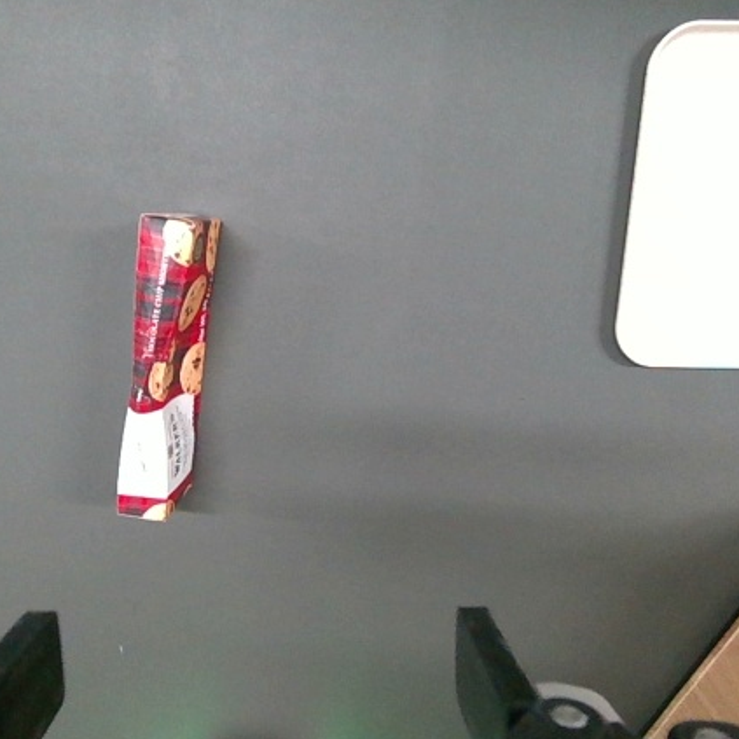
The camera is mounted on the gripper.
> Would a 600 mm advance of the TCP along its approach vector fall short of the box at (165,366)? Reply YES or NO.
NO.
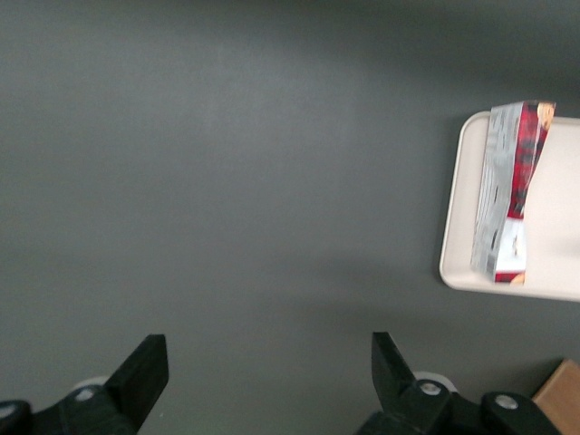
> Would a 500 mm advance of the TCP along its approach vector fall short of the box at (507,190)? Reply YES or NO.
NO.
